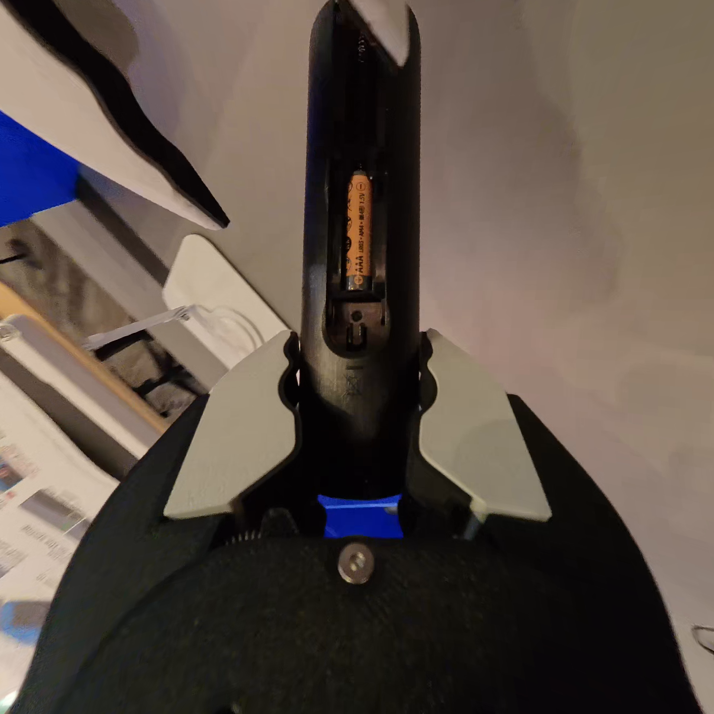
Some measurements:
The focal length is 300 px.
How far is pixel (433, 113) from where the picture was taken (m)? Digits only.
0.181

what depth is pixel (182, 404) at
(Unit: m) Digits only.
2.741

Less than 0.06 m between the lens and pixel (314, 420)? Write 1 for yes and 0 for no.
0

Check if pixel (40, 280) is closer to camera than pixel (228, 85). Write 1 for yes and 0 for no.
0

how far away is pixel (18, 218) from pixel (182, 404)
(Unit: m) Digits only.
2.756

